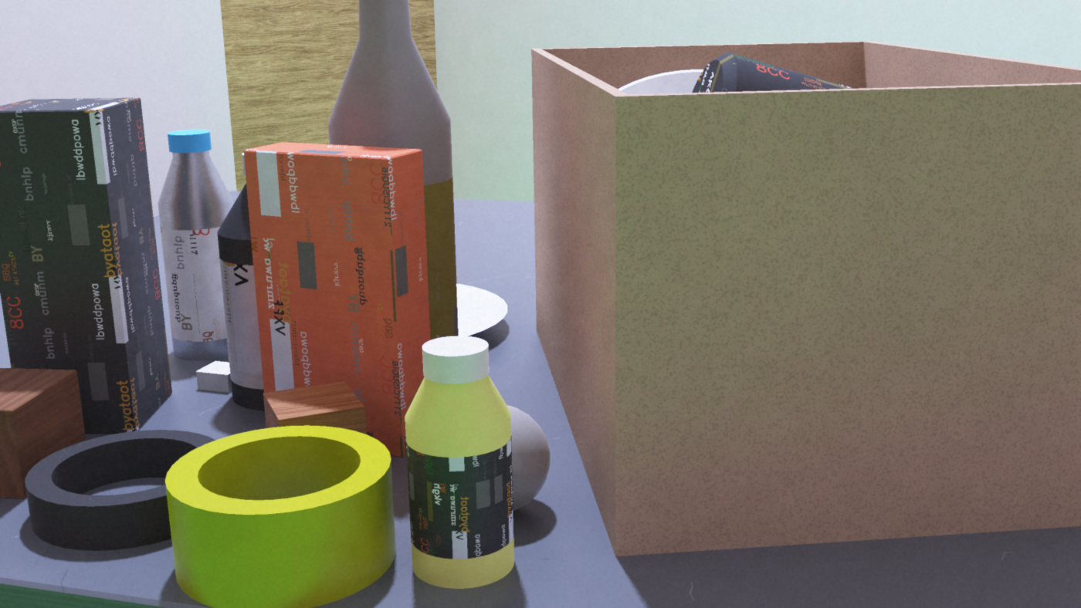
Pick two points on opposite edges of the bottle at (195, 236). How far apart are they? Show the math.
Real size ≈ 17.0 cm
Edges: (195, 130), (195, 360)
Apparent size = 360 - 130 = 230 px
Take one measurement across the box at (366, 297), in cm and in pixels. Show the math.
Real size ≈ 10.5 cm
Edges: (256, 303), (428, 295)
Apparent size = √((428 - 256)² + (303 - 295)²) = 172 px
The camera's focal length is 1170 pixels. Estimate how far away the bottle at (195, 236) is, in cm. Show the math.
Depth = focal length · real size / apparent size = 1170 · 17.0 / 230 = 86.5 cm
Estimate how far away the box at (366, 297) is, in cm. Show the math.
Depth = focal length · real size / apparent size = 1170 · 10.5 / 172 = 71.4 cm
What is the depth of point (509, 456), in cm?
53.7
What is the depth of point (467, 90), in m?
4.866
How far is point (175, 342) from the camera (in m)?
0.874
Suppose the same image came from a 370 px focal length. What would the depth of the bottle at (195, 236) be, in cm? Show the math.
Depth = focal length · real size / apparent size = 370 · 17.0 / 230 = 27.3 cm
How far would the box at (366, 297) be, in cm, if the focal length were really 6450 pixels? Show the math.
Depth = focal length · real size / apparent size = 6450 · 10.5 / 172 = 393.8 cm
